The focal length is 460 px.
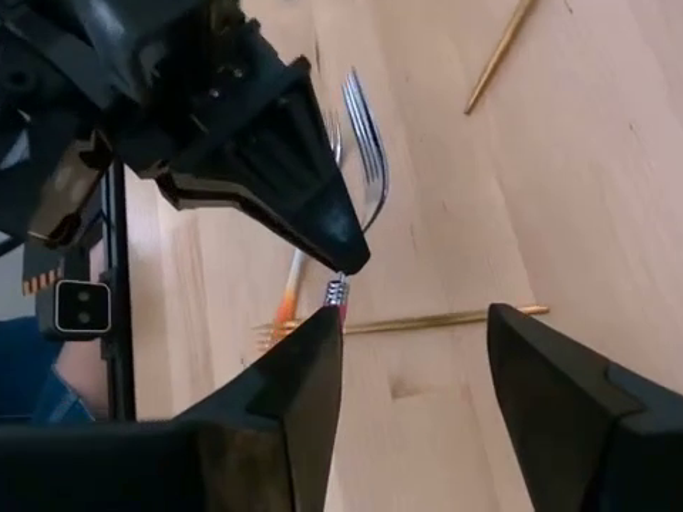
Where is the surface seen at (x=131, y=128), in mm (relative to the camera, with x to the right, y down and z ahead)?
(-74, -45, 166)

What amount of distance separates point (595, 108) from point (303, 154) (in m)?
0.171

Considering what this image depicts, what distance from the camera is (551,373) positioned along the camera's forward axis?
0.073 meters

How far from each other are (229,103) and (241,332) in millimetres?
222

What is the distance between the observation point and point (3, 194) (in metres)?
0.147

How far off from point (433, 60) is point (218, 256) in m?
0.215

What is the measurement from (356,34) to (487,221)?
6.96 inches

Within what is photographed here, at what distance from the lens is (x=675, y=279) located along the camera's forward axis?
0.209m

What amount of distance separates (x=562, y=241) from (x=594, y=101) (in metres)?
0.078

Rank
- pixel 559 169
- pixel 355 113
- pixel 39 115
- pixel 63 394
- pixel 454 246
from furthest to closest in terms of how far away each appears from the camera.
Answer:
pixel 63 394 → pixel 355 113 → pixel 454 246 → pixel 559 169 → pixel 39 115

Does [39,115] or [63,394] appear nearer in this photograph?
[39,115]

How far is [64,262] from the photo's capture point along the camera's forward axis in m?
0.401

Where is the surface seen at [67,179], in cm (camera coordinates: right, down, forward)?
(-9.5, -2.6, 16.5)

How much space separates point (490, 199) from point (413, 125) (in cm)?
7.4

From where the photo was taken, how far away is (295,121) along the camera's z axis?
0.550ft

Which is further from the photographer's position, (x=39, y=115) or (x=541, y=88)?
(x=541, y=88)

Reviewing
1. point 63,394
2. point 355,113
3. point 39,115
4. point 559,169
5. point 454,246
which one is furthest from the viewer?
point 63,394

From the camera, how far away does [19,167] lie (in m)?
0.149

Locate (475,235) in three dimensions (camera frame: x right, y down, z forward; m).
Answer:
(0.078, -0.012, 0.263)

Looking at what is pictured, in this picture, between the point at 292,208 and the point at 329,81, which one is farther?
the point at 329,81

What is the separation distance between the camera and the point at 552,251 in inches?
9.44

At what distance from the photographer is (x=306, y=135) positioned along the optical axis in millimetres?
170

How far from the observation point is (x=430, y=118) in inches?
11.53
